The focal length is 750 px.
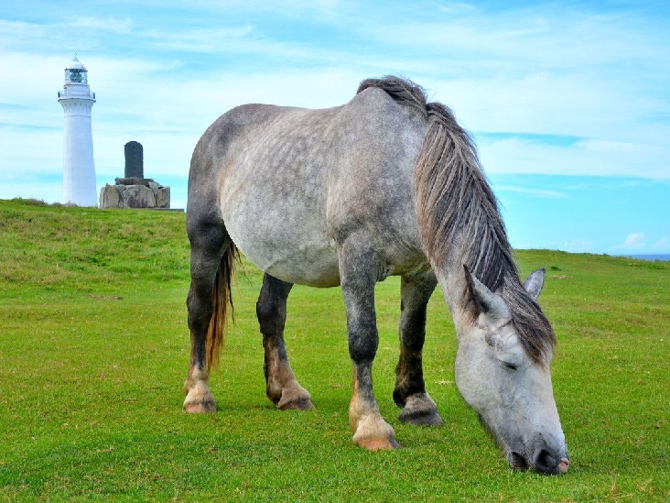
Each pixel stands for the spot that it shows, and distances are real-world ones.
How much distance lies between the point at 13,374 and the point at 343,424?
5292 mm

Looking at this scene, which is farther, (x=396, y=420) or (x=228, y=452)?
(x=396, y=420)

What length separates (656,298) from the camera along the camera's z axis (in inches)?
766

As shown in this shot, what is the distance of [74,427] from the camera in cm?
729

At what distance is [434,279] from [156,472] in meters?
3.01

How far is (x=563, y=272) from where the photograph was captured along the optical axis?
83.8ft

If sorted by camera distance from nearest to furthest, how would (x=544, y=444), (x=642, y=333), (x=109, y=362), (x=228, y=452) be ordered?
(x=544, y=444) < (x=228, y=452) < (x=109, y=362) < (x=642, y=333)

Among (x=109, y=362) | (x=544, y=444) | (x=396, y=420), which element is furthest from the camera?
(x=109, y=362)

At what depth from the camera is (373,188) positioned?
6.14m

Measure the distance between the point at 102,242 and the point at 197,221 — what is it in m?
18.9

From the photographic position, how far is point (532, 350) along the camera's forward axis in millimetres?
4824

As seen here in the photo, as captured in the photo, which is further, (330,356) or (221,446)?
(330,356)

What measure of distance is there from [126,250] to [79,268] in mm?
3053

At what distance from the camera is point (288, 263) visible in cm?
727

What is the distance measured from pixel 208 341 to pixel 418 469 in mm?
4033

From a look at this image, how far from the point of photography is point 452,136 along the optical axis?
5999 millimetres

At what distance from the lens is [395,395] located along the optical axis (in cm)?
766

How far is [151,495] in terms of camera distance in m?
5.17

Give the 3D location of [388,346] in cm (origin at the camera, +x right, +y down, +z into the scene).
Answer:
(92, 163, 1281)

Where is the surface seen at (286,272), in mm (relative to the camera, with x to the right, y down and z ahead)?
(-476, 208, 7381)

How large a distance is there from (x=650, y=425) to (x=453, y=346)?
215 inches

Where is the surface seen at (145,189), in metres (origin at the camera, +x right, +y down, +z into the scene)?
(-10.25, -3.38, 40.26)

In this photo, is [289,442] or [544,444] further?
[289,442]
